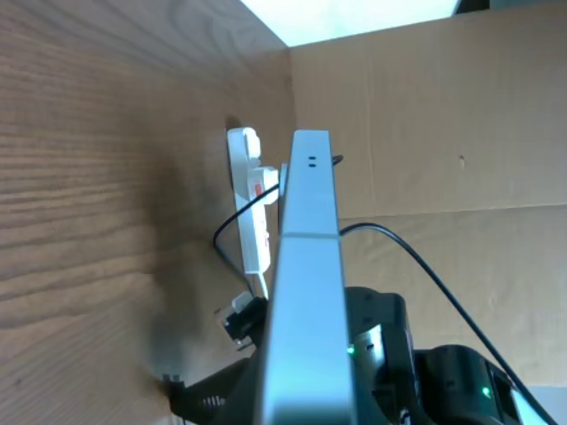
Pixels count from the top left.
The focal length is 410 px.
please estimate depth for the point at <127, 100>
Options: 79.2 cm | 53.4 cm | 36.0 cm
36.0 cm

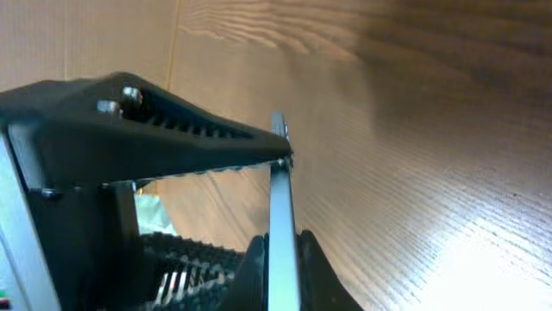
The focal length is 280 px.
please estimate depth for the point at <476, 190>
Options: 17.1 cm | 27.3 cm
17.1 cm

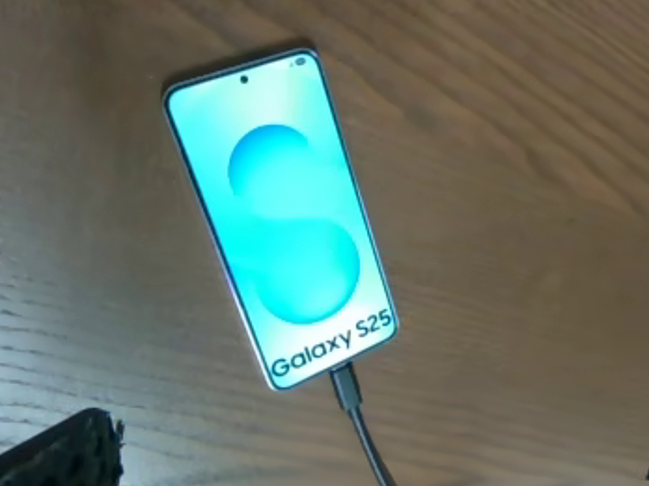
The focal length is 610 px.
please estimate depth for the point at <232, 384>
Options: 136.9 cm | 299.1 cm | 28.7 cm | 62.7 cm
28.7 cm

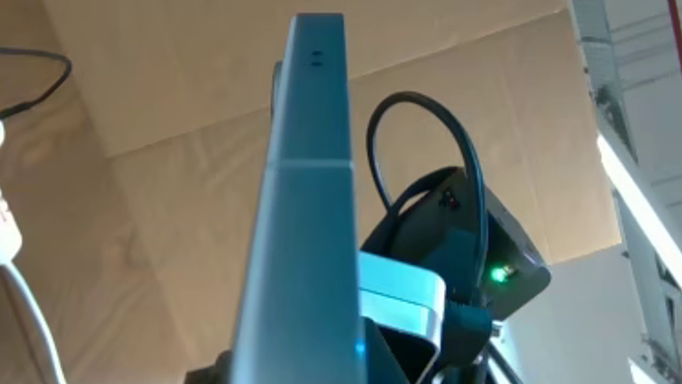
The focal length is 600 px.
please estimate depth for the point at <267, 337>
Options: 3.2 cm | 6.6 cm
6.6 cm

